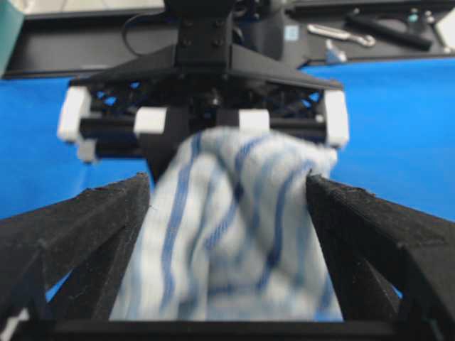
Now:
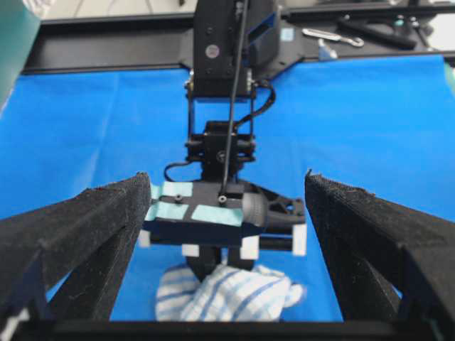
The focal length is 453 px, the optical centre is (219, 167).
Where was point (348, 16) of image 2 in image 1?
[357, 10]
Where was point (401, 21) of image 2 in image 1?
[415, 16]
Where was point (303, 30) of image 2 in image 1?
[308, 27]
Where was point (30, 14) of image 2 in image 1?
[12, 9]
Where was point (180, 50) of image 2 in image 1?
hidden
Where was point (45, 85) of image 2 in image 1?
[27, 91]
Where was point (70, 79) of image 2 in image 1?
[55, 83]
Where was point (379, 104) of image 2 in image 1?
[393, 114]
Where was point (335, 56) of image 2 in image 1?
[344, 58]
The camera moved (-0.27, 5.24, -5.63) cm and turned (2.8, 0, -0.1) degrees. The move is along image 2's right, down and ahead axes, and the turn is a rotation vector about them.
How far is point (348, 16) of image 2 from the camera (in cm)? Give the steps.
Same point in image 1: (357, 10)
Lens distortion: small
Corrected for the turn = (357, 10) rotated by (-2.8, 0, 0.1) degrees = (355, 35)
Parallax in y = 35 - 16 = 19 px
Pixels from centre = 35 - 167 = -132 px
Depth = (focal length * move down - pixels from centre * move ahead) / parallax = (453 * 5.24 - (-132) * (-5.63)) / 19 = (2373.72 - 743.16) / 19 = 1630.56 / 19 = 85.8 cm
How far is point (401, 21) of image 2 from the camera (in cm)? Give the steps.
Same point in image 1: (415, 16)
Lens distortion: small
Corrected for the turn = (415, 16) rotated by (-2.8, 0, 0.1) degrees = (412, 41)
Parallax in y = 41 - 21 = 20 px
Pixels from centre = 41 - 167 = -126 px
Depth = (focal length * move down - pixels from centre * move ahead) / parallax = (453 * 5.24 - (-126) * (-5.63)) / 20 = (2373.72 - 709.38) / 20 = 1664.34 / 20 = 83.2 cm
